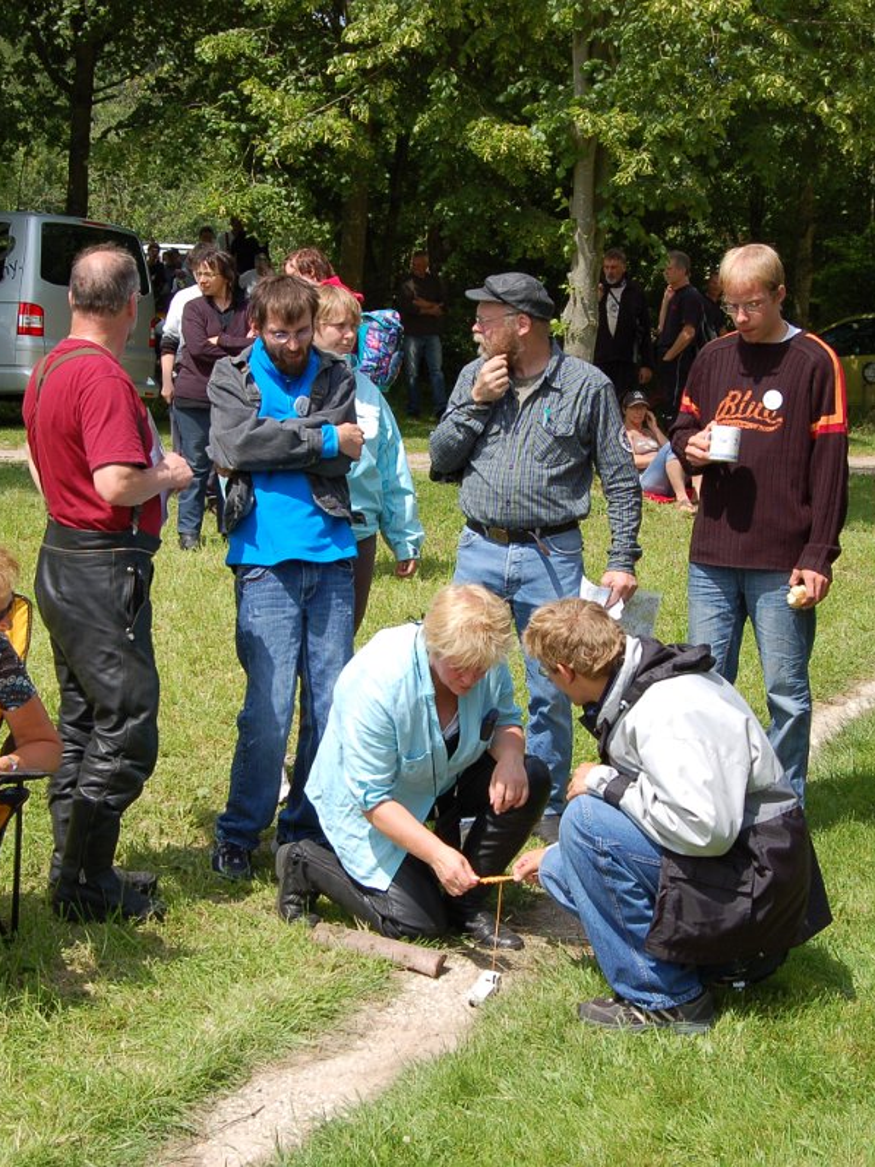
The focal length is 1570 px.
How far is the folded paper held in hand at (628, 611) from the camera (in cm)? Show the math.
Opposite edges: (577, 594), (658, 611)
Physical span ≈ 27.0 cm
Span in pixels = √((658 - 577)² + (611 - 594)²) = 83 px
Depth = focal length × physical span / span in pixels = 1570 × 27.0 / 83 = 510.7 cm
